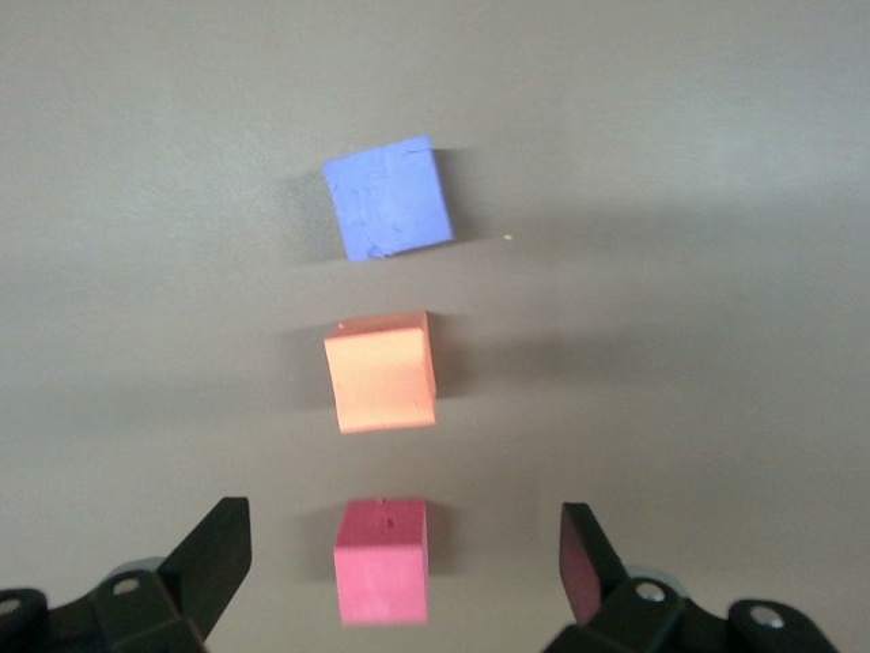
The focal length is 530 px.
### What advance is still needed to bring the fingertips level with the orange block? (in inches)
6.0

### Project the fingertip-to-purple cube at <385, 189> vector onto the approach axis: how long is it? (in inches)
5.7

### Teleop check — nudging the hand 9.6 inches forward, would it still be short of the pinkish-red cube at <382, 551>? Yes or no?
No

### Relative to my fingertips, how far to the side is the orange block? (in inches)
left: 1.0

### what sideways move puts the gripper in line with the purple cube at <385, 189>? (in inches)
left: 0.8

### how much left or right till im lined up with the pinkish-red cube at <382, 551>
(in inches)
left: 1.1

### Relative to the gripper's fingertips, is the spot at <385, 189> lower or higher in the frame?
Higher

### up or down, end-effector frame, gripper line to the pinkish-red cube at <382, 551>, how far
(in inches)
down: 3.9

